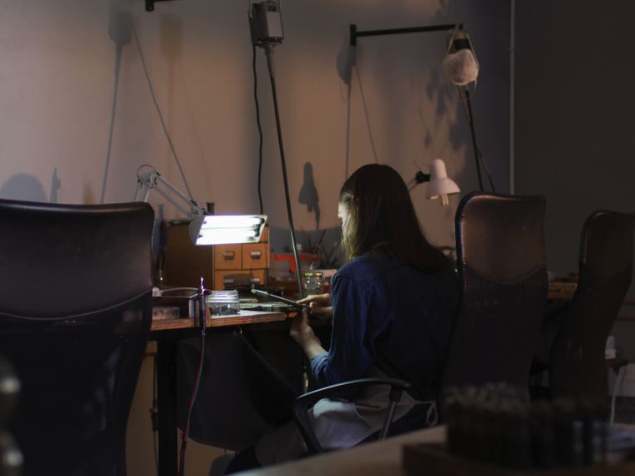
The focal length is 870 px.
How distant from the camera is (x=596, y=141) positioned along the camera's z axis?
4736mm

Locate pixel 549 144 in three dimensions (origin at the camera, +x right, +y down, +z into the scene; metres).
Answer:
(1.30, -0.52, 4.92)

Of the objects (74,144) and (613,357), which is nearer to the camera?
(74,144)

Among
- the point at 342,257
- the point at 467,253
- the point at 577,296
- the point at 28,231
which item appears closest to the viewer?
the point at 28,231

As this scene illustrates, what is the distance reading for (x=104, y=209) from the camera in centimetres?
156

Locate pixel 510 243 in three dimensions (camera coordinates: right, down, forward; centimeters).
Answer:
(47, 1, 213)

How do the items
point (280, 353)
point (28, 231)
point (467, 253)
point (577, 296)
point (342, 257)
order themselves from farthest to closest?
point (342, 257), point (280, 353), point (577, 296), point (467, 253), point (28, 231)

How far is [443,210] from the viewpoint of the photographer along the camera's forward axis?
4.67 m

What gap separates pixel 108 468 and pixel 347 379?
2.30 feet

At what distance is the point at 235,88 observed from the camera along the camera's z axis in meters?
3.50

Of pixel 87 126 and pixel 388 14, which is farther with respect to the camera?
pixel 388 14

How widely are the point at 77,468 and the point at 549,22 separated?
407 cm

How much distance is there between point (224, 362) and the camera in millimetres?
2695

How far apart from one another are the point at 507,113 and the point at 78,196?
2.92 meters

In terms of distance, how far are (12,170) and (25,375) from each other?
52.9 inches

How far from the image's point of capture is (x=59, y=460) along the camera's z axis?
158 centimetres

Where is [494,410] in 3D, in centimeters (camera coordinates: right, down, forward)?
(14, 14, 70)

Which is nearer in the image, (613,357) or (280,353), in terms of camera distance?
(280,353)

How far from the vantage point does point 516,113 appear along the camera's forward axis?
16.6 feet

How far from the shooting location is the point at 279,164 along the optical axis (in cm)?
368

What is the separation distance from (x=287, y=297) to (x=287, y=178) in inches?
31.6

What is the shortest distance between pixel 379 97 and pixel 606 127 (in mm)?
1323

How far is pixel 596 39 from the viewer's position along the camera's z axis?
474 cm
